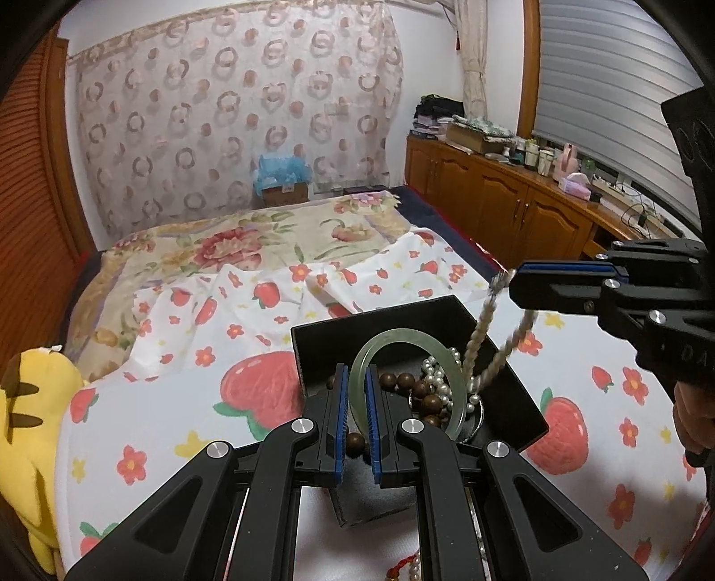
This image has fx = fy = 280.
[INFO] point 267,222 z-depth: 1.047 m.
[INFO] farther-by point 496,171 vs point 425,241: 0.330 m.
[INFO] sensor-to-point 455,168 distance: 1.534 m.
